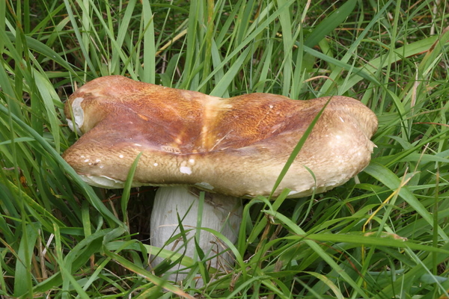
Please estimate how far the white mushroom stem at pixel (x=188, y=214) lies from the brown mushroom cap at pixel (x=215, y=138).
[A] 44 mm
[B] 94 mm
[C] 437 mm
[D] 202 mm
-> [A] 44 mm
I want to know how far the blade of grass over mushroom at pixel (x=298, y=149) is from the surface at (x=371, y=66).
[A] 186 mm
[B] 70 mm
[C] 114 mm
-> [A] 186 mm
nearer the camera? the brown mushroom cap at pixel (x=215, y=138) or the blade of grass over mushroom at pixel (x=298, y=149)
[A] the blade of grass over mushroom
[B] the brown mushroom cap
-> [A] the blade of grass over mushroom
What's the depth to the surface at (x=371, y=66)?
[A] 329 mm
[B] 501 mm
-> [B] 501 mm
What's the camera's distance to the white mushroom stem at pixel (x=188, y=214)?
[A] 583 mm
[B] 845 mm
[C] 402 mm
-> [C] 402 mm
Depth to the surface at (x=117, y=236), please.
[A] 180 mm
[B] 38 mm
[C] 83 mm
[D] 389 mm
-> [D] 389 mm
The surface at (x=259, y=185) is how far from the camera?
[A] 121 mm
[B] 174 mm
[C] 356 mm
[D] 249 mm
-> [C] 356 mm
